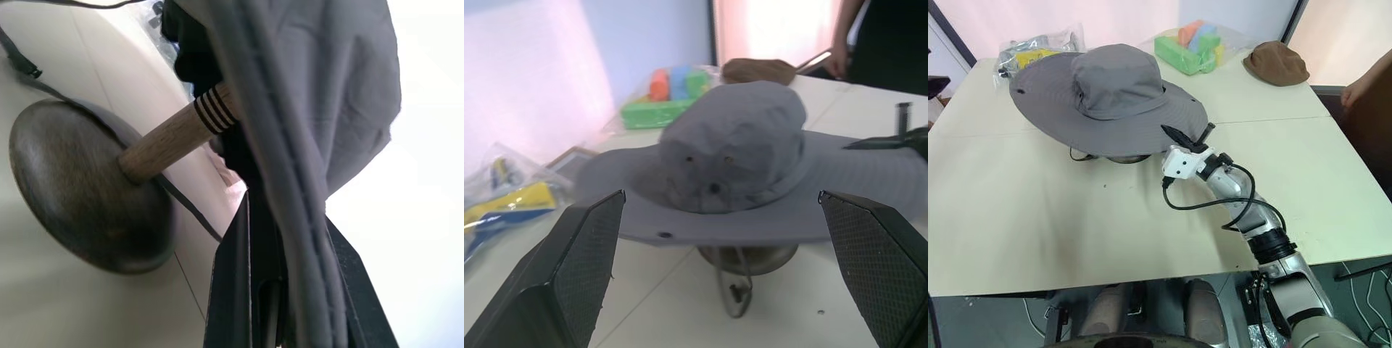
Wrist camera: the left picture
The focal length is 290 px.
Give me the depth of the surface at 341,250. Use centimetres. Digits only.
7

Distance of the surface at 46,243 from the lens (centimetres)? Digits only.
11

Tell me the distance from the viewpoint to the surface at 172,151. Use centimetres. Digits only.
15

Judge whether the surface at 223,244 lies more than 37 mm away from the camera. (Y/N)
Y

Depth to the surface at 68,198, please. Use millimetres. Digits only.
128

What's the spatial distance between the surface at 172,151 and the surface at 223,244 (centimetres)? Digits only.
10

